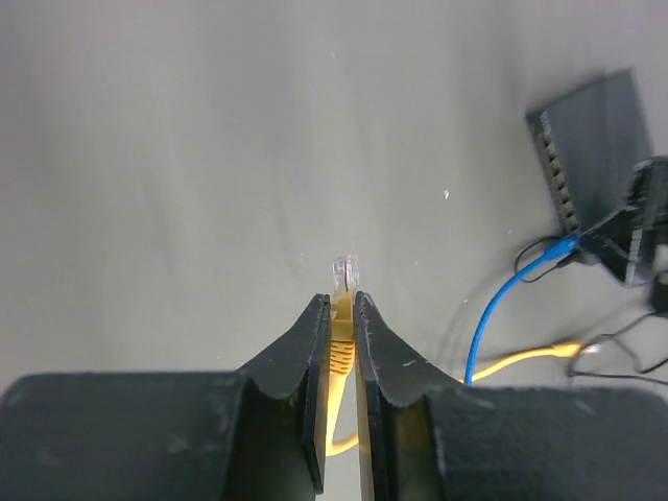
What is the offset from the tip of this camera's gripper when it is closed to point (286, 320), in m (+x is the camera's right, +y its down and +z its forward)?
(-0.049, 0.044, 0.220)

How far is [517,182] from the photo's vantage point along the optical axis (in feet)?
1.28

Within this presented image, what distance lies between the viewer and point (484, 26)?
0.36 metres

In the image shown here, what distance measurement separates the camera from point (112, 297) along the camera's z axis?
337 mm

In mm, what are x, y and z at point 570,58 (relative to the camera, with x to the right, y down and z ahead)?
(218, -181, 380)

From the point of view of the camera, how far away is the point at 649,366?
461mm

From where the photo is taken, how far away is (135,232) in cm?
33.2

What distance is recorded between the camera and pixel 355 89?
347 mm

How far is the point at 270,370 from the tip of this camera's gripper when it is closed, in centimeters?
7.1

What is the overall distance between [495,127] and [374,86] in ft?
0.40

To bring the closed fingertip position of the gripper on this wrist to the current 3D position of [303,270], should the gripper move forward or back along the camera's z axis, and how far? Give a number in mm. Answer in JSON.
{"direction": "forward", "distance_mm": 215}

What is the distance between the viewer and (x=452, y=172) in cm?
37.6

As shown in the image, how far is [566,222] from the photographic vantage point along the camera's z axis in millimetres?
398

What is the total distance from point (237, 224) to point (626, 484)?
33.8cm

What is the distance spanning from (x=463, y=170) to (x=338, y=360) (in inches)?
11.28

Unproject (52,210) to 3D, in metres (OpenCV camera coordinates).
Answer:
(-0.225, -0.032, 0.317)

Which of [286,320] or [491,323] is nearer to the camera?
[286,320]

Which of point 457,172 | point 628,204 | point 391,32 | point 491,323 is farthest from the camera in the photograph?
point 491,323

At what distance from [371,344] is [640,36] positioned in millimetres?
468

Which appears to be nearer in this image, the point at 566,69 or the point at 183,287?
the point at 183,287

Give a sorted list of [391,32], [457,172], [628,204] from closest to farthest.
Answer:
[628,204] < [391,32] < [457,172]

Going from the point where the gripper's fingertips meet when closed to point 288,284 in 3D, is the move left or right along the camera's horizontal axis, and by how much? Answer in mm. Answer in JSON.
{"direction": "left", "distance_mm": 46}

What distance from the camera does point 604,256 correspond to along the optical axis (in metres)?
0.35

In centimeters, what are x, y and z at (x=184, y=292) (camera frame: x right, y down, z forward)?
(-13.3, 3.6, 34.8)

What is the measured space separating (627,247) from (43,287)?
471mm

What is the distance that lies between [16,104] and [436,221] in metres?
0.35

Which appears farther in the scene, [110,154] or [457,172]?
[457,172]
